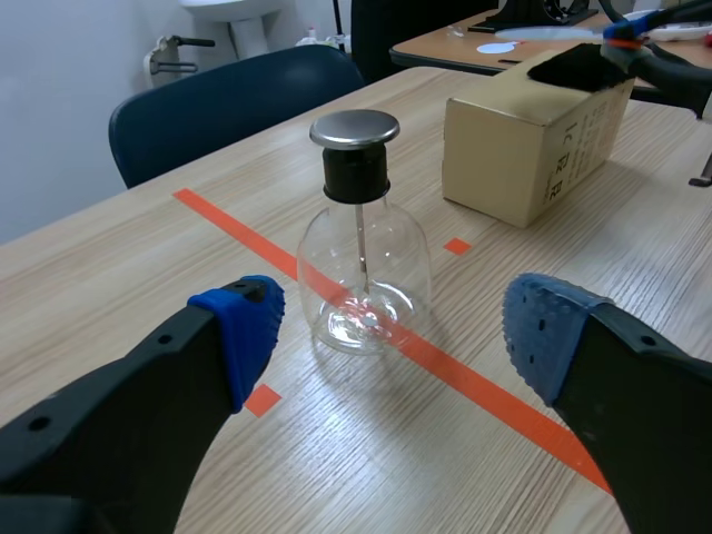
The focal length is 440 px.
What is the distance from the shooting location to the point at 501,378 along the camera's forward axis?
0.287m

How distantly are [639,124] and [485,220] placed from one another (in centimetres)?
28.8

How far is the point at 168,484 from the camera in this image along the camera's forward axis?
0.287 ft

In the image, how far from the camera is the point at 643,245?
14.62 inches

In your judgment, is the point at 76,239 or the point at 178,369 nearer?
the point at 178,369

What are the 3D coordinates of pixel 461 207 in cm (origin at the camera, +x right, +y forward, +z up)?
(10.3, 44.3, 7.0)

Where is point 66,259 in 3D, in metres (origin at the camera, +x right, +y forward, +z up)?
(-0.298, 0.440, 0.017)

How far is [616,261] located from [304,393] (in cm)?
27.4

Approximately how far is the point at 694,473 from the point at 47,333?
1.408ft

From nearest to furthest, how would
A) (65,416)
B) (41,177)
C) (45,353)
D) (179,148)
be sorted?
(65,416) → (45,353) → (179,148) → (41,177)

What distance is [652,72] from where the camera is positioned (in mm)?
277

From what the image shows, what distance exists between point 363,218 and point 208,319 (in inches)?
6.78

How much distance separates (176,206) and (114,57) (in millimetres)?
1846

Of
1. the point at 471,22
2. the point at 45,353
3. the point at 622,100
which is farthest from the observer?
the point at 471,22

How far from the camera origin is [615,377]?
89 mm

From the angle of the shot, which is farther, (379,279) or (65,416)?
(379,279)

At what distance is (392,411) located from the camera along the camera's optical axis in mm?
277

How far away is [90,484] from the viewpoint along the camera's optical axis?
6.8cm

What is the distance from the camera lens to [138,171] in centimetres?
57.9

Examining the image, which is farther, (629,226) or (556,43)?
(556,43)

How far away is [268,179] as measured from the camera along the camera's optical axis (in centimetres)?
52.7

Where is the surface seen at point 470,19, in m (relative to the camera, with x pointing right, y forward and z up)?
(0.276, 1.079, 0.641)

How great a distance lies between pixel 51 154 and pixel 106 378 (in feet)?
5.236
